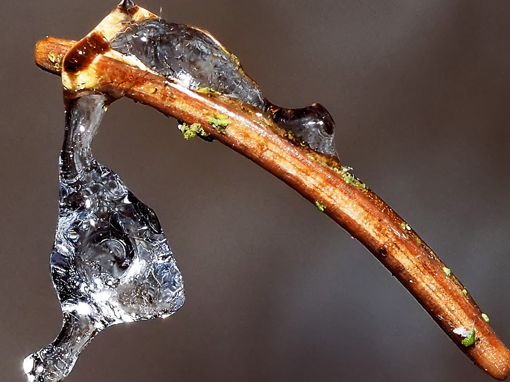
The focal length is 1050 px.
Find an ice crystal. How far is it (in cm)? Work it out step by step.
Location: (102, 250)
Opposite edges: (60, 379), (102, 96)
Size in the image = √((102 - 60)² + (379 - 96)²) = 286 px
Actual size ≈ 2.5 cm
Depth = focal length · actual size / size in the image = 1050 · 2.5 / 286 = 9.2 cm
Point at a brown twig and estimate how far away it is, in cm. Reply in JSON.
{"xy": [318, 191], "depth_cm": 8.3}
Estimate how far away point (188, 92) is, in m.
0.08
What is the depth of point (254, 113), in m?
0.08
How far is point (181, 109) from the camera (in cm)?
8.2
